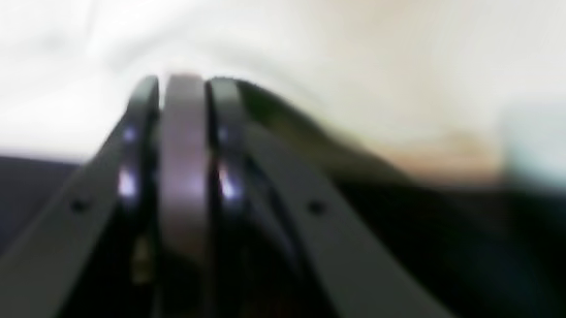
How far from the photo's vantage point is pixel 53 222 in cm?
7.6

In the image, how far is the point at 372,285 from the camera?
0.234 feet

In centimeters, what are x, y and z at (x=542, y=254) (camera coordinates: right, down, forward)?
(5.2, 1.9, 12.4)

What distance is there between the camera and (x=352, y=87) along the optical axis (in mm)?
133

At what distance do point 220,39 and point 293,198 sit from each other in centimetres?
7.1

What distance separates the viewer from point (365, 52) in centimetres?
13.0

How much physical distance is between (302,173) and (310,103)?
0.047m

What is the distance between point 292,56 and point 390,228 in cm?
4.6

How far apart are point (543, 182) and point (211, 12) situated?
0.084 meters

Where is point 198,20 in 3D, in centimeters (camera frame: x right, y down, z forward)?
(-2.2, -3.6, 14.6)

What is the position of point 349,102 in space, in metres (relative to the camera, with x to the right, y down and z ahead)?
(0.015, -0.013, 0.134)

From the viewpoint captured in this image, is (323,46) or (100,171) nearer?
(100,171)

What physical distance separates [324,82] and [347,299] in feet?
0.248

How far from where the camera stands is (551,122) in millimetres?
118

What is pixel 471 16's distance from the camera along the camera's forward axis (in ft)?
0.394

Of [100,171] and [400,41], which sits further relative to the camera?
[400,41]

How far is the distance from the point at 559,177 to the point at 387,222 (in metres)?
0.035

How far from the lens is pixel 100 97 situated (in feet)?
0.546

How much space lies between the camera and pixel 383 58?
0.129 m

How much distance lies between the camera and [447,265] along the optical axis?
0.133 m
